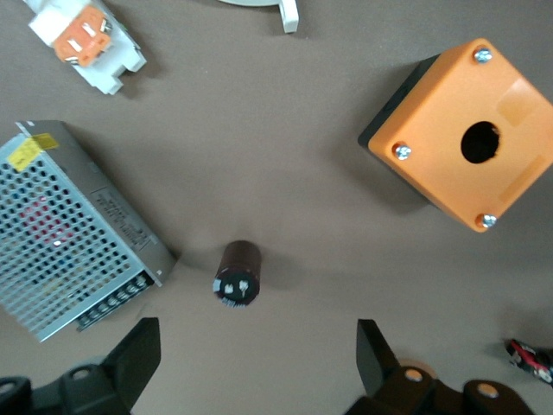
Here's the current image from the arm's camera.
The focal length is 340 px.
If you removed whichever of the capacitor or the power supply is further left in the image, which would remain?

the capacitor

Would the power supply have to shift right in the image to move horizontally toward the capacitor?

yes

